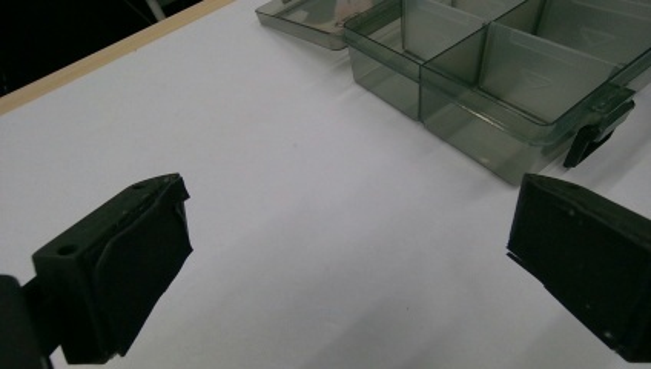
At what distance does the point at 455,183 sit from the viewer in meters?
0.17

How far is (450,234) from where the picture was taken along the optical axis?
0.498 ft

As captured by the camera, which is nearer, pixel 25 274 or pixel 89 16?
pixel 25 274

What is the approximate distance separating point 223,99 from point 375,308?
187mm

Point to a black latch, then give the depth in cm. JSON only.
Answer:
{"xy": [594, 134], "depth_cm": 13.7}

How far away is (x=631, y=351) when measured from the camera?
6.2 centimetres

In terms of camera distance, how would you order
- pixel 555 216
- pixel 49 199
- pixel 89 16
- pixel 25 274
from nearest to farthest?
pixel 555 216 < pixel 25 274 < pixel 49 199 < pixel 89 16

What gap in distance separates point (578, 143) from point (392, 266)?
0.10 metres

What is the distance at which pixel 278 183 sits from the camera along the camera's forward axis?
0.19m

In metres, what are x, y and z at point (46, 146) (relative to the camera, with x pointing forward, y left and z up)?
(0.251, 0.212, 0.029)

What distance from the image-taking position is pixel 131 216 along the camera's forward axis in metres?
0.07

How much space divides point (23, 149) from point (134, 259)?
271 millimetres

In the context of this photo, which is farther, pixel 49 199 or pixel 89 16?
pixel 89 16

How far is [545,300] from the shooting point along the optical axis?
0.13 metres

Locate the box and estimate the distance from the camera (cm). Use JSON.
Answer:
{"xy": [492, 77], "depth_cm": 18.9}

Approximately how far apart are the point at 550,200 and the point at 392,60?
0.12 m

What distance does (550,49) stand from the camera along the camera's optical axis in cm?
15.4

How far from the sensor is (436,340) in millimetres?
127

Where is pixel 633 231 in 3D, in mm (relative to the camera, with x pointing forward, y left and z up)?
(62, -58, -9)
